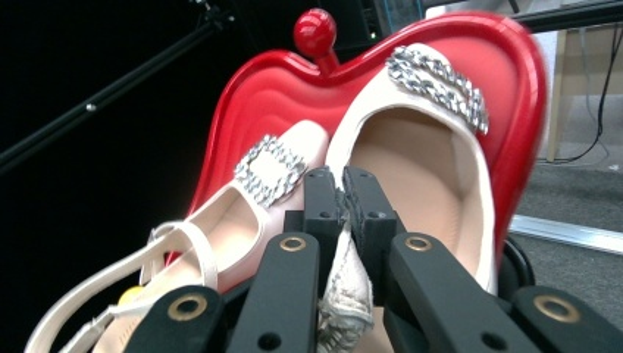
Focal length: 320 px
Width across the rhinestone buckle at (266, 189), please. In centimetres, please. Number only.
4.1
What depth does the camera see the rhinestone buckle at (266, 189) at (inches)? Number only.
8.3
